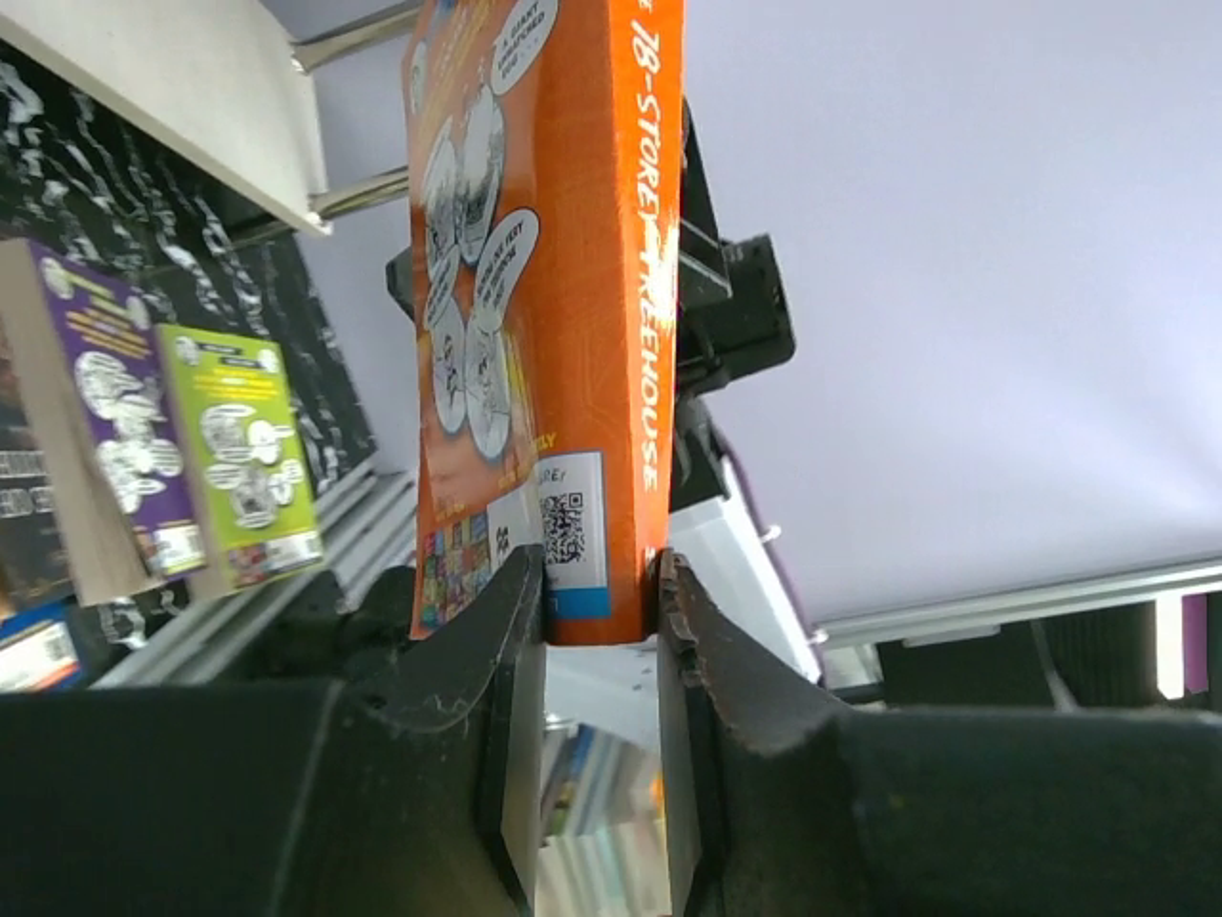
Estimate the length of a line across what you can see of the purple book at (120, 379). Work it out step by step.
Actual size ≈ 19.5 cm
Edges: (84, 267), (184, 573)
Size in pixels = √((184 − 84)² + (573 − 267)²) = 322 px
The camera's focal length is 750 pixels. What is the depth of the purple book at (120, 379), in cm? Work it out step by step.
Distance from the camera = focal length × actual size / size in pixels = 750 × 19.5 / 322 = 45.4 cm
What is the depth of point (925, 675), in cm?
107.8
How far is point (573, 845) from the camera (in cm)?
76.1
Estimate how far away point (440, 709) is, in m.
0.07
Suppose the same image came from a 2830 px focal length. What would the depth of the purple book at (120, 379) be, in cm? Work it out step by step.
Distance from the camera = focal length × actual size / size in pixels = 2830 × 19.5 / 322 = 171.4 cm
